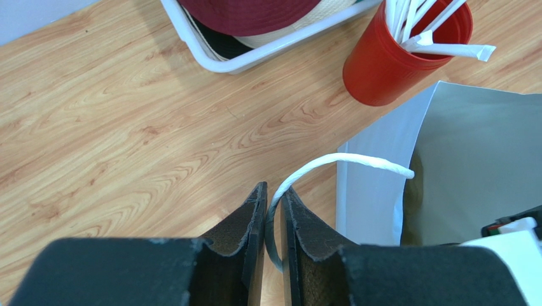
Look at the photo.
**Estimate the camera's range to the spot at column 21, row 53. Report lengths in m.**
0.432 m from the camera.

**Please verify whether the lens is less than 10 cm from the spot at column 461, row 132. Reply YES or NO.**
NO.

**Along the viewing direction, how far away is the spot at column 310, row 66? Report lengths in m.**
Somewhere near 0.455 m.

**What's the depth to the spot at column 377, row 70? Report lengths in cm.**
35.6 cm, roughly.

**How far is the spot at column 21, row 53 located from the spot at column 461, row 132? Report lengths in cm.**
Roughly 62.6 cm in a straight line.

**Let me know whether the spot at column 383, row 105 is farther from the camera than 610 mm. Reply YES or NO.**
NO.

